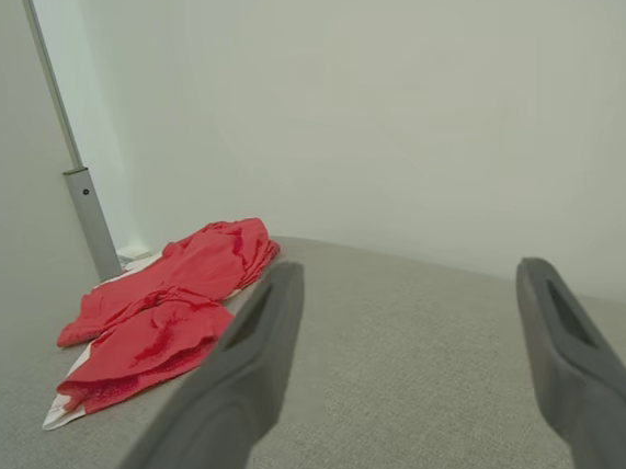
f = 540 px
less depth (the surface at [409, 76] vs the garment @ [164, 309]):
The garment @ [164, 309]
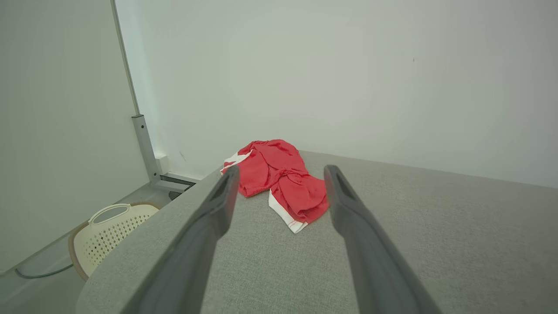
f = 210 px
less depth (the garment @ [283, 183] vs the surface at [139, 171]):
The garment @ [283, 183]
